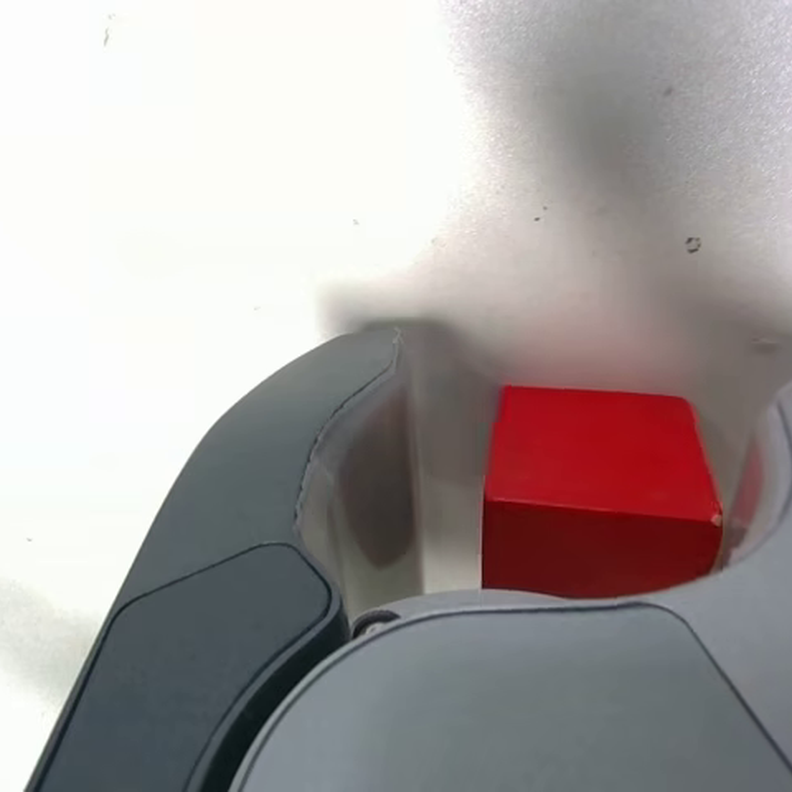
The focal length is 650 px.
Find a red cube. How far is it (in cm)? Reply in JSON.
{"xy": [591, 492], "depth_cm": 10.9}
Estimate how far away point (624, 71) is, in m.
0.11
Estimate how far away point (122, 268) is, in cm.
14.8
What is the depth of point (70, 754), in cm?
5.9
